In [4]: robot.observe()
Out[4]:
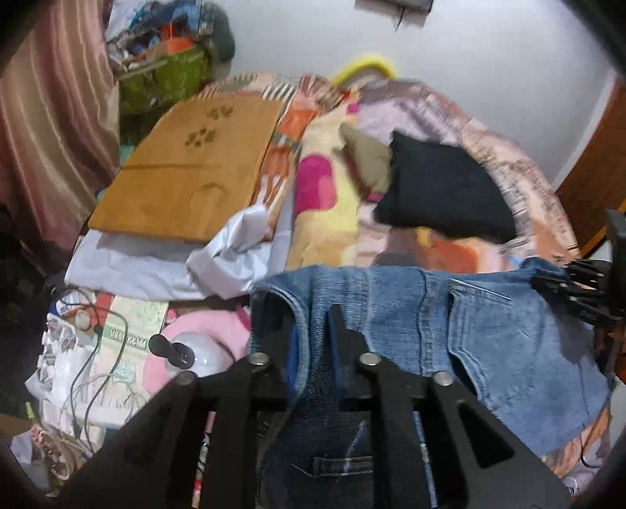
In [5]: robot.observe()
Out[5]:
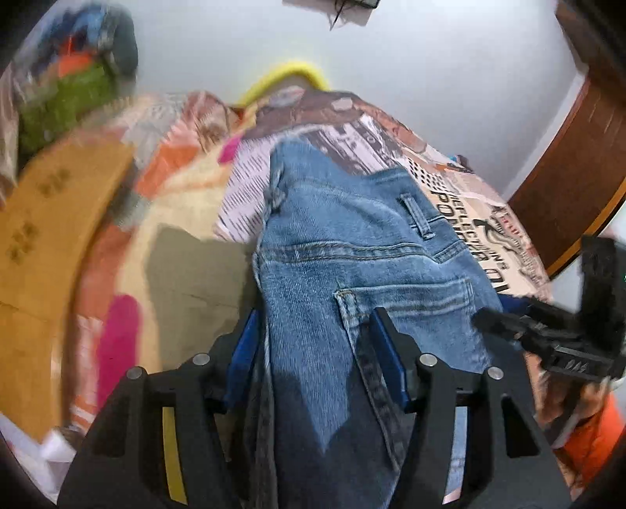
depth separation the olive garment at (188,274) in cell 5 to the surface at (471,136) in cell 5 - 1147mm
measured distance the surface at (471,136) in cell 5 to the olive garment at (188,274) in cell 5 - 1879mm
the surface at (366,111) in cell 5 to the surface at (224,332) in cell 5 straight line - 464mm
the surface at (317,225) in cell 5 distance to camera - 128mm
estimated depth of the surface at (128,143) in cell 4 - 1083mm
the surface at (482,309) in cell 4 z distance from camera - 163mm
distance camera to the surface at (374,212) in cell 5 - 150mm
